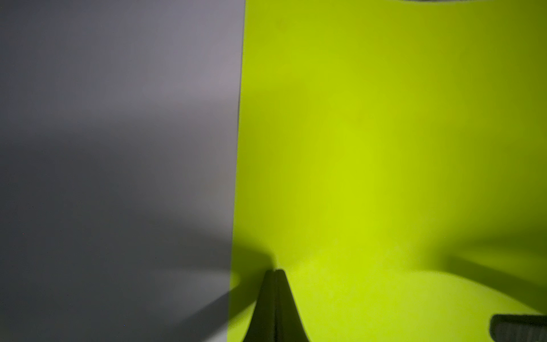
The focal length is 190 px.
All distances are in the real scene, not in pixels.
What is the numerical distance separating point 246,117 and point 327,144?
1.54 inches

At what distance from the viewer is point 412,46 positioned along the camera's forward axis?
0.298 feet

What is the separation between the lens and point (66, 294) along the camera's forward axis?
0.07 metres

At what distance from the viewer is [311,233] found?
94 mm

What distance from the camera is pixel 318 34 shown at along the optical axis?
0.08m

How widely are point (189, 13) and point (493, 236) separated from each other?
0.612ft

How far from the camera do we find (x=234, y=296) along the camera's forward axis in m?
0.09

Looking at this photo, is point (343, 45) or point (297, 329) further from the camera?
point (343, 45)

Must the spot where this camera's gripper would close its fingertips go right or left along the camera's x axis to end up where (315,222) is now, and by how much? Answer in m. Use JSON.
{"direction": "right", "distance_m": 0.020}

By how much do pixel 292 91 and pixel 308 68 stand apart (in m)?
0.01

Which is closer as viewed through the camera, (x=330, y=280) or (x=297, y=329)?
(x=297, y=329)

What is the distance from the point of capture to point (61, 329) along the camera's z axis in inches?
2.62

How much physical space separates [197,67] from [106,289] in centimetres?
8.5

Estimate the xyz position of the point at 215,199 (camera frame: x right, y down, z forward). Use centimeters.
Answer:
(-2.5, 1.2, 8.3)

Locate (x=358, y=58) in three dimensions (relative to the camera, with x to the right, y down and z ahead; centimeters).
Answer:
(3.9, -4.8, 8.8)

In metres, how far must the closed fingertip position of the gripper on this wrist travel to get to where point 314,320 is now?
0.03

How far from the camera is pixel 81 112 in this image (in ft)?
0.21

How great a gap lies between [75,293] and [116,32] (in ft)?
0.28

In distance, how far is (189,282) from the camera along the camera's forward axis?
0.268ft

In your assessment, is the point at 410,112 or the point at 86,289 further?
the point at 410,112

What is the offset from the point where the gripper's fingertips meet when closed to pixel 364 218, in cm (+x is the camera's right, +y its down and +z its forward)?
(4.6, -2.8, 0.2)

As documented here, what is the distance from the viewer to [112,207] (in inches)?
2.71

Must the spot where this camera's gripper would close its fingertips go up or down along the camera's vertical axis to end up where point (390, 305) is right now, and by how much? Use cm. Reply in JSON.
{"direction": "down", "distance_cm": 2.0}

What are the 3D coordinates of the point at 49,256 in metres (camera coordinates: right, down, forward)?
(-0.074, 0.027, 0.063)
